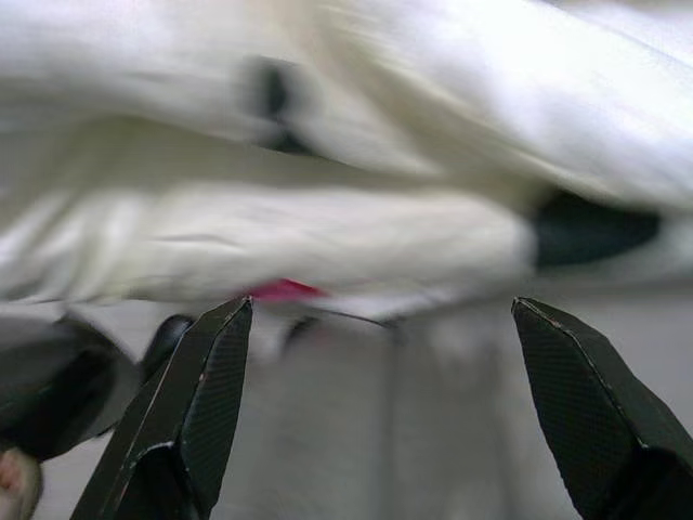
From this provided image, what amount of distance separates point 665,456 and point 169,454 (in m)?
0.073

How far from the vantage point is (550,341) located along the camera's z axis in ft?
0.308

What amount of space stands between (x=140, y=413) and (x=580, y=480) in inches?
3.12

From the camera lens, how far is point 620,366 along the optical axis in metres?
0.079

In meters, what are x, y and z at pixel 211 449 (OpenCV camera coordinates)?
(-0.022, 0.032, 0.071)

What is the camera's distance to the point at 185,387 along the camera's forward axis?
0.074 metres

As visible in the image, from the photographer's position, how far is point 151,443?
6.8cm

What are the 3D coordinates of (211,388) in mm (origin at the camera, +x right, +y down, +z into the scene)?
(-24, 24, 76)

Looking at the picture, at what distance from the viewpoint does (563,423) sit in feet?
0.282

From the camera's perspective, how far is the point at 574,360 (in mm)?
84

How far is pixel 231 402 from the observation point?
0.264 feet

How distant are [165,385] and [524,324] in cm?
8.2

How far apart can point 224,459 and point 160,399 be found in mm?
16

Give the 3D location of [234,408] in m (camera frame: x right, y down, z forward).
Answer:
(-0.022, 0.030, 0.082)

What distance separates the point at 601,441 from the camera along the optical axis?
7.3 centimetres

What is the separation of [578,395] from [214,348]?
0.068 meters

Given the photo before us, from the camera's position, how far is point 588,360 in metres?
0.080

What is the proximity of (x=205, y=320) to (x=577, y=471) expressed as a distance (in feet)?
0.251
